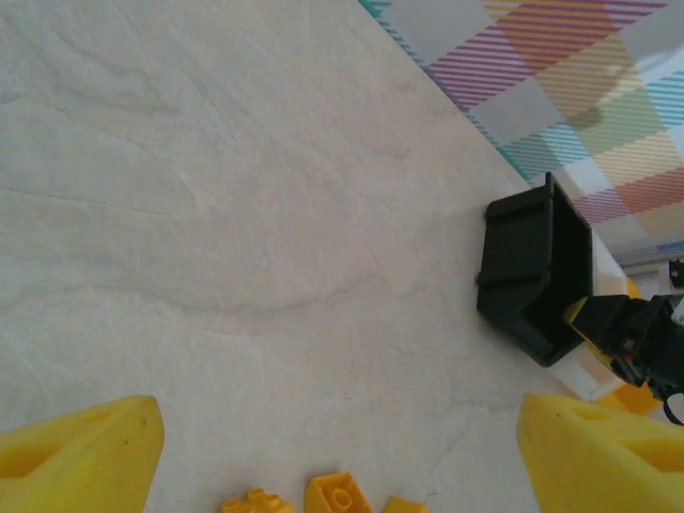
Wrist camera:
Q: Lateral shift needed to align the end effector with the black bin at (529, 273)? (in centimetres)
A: right 18.8 centimetres
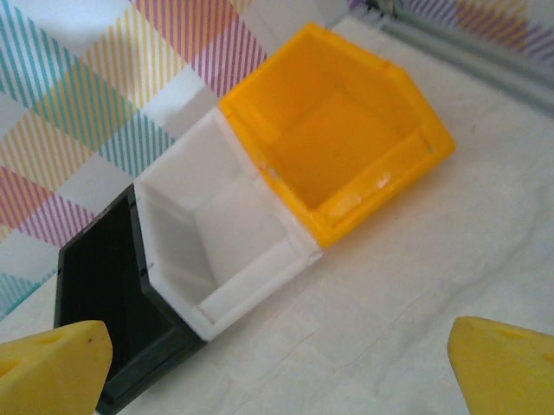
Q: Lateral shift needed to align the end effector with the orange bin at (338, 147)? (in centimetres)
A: right 6.1 centimetres
